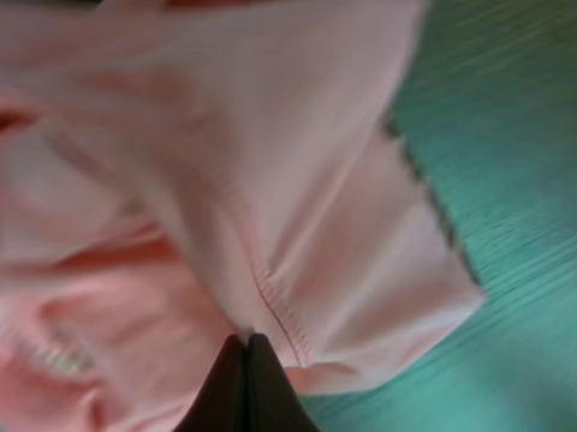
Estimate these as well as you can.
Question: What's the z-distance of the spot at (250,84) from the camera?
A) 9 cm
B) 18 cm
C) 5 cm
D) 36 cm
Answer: B

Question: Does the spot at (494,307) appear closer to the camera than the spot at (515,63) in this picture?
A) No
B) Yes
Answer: A

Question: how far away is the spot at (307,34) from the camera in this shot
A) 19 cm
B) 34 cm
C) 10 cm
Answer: A

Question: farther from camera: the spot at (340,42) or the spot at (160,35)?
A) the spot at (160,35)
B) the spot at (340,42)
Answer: B

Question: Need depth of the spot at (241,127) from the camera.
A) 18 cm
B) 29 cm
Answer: A

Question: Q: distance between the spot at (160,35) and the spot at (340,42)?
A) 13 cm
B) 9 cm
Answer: B

